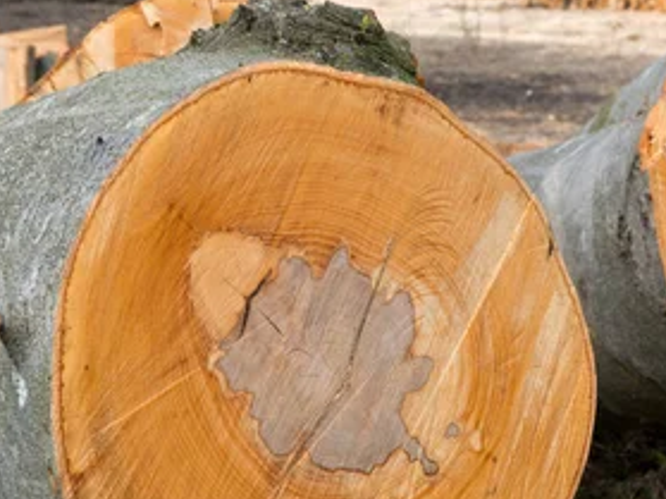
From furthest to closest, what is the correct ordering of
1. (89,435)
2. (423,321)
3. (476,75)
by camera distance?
1. (476,75)
2. (423,321)
3. (89,435)

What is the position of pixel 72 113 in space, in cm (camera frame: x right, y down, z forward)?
(-39, -20, 212)

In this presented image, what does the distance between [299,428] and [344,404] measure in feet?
0.28

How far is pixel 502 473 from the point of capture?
215 cm

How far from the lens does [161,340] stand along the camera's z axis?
5.99 ft

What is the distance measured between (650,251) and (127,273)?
150 cm

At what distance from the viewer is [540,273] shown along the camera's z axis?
2184mm

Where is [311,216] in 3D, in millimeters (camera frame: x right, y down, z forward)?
(-30, -47, 1968)

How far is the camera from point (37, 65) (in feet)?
19.9

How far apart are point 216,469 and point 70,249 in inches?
14.0

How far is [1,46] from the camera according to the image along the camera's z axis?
19.8ft

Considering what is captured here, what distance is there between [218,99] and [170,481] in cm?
50

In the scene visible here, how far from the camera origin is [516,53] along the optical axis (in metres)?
12.6

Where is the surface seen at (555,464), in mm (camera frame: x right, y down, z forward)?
(356, 345, 2217)

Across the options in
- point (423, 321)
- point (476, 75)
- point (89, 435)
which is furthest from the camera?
point (476, 75)

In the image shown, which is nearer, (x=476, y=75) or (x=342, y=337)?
(x=342, y=337)

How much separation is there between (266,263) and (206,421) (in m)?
0.23

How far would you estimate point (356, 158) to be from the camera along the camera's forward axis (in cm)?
199

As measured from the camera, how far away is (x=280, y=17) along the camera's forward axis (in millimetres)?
2566

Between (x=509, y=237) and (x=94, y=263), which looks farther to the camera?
(x=509, y=237)

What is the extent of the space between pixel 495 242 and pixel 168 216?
0.56 meters

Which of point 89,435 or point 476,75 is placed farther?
point 476,75

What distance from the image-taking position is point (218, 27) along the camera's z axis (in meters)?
2.57
